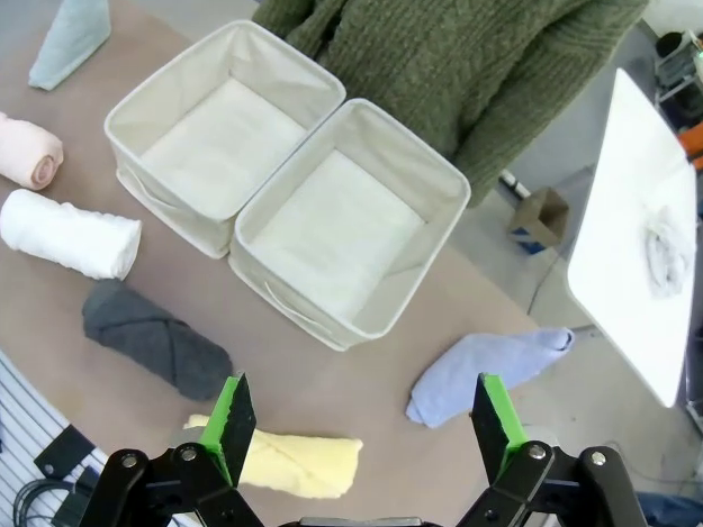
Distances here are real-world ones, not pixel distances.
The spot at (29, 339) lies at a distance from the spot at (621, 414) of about 273.5 cm.
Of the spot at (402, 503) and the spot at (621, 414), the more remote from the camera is the spot at (621, 414).
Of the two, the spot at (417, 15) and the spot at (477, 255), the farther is the spot at (477, 255).
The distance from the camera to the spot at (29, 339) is 43.6 cm.
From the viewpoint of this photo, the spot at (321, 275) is 60.1 cm away.
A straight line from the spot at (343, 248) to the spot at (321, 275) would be 5.7 cm long.
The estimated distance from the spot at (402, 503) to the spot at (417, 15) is 70.8 cm.
